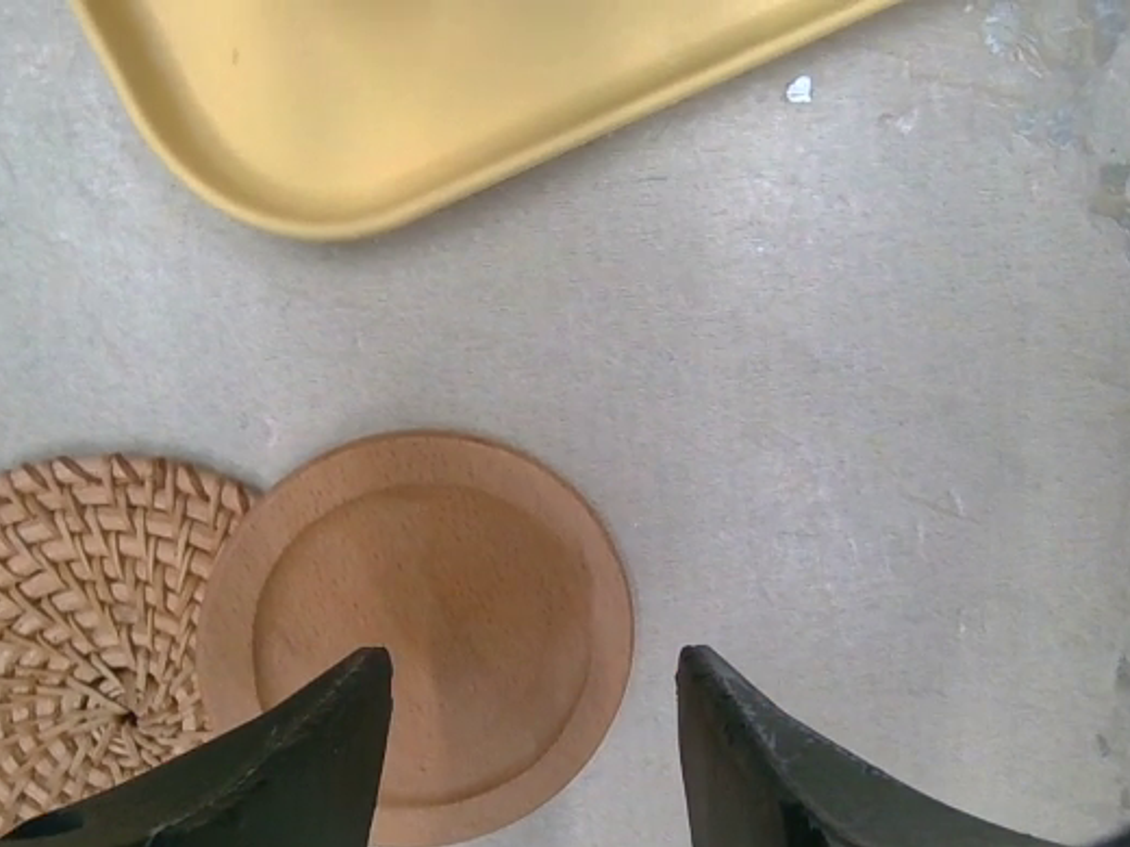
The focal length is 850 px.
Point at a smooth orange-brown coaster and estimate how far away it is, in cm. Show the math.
Location: (435, 548)
Endpoints: (257, 506), (593, 754)
Size in the image = sqrt((593 - 257)^2 + (754 - 506)^2) = 418 px
True size ≈ 9.2 cm
Depth = focal length * true size / size in the image = 850 * 9.2 / 418 = 18.7 cm
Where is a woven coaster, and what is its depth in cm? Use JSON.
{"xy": [35, 607], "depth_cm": 17.4}
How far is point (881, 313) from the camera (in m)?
0.185
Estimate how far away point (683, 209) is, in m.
0.174
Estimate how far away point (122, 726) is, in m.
0.182
